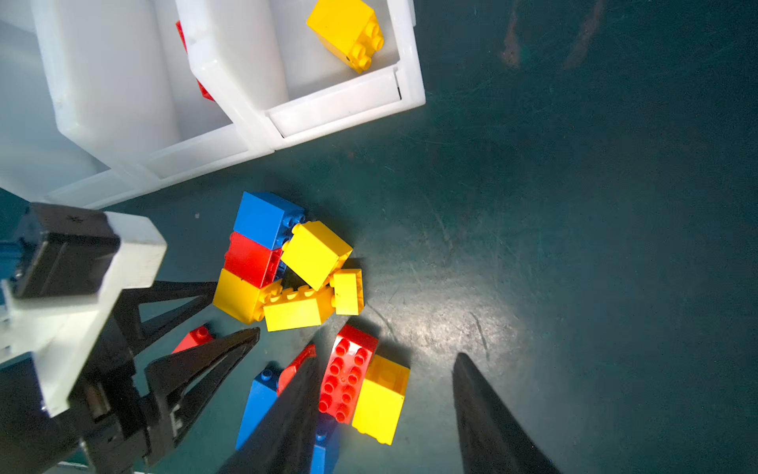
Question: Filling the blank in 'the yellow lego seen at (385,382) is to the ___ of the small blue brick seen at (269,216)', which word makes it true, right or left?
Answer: Right

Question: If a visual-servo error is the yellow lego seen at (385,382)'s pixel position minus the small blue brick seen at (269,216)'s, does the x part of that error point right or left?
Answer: Right

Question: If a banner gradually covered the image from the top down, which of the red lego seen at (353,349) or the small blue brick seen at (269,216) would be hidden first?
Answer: The small blue brick

